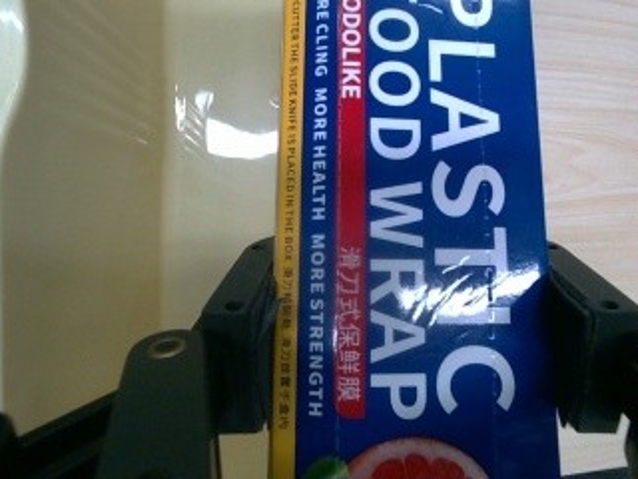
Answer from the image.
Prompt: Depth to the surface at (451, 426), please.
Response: 7.8 cm

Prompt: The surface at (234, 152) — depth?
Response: 28.7 cm

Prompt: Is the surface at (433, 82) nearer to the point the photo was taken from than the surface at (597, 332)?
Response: Nope

